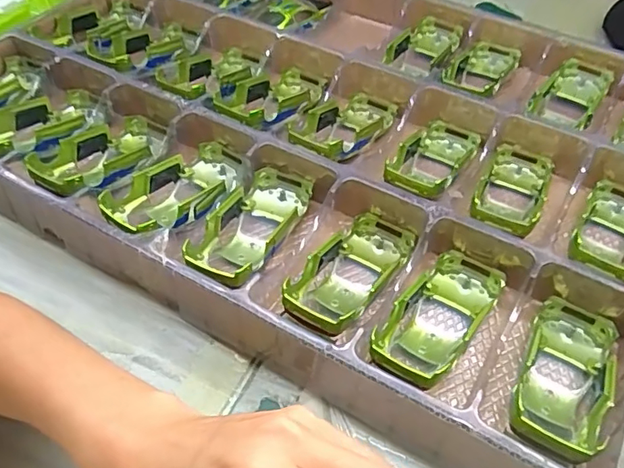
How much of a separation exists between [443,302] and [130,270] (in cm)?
23.6

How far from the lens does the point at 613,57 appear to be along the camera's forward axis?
55.0 centimetres

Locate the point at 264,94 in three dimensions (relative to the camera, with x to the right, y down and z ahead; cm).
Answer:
(-4.9, -14.0, 55.4)

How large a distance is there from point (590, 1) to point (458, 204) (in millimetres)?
510

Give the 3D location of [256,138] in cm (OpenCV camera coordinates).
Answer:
(-4.7, -8.0, 45.6)

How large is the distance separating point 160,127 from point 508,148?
331 mm

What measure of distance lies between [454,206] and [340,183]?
9.0 centimetres

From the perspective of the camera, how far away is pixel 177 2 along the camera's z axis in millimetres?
628

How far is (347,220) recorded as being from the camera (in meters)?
0.453

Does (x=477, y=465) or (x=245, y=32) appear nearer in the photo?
(x=477, y=465)

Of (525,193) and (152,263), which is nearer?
(152,263)

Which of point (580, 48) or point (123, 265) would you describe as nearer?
point (123, 265)

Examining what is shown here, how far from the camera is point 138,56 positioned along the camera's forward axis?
23.41 inches

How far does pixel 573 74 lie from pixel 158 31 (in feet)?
1.534

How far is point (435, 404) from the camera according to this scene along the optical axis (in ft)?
0.972

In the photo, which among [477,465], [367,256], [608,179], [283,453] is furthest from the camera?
[608,179]

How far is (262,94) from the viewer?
1.812 ft

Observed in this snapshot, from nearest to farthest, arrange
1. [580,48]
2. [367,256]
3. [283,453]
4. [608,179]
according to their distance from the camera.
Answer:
[283,453] → [367,256] → [608,179] → [580,48]

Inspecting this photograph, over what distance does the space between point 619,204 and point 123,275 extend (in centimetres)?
42.4

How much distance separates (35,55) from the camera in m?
0.557

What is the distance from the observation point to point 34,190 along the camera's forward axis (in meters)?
0.411

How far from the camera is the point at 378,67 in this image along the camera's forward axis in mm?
542

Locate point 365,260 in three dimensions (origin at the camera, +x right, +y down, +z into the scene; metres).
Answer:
(0.043, 0.022, 0.419)
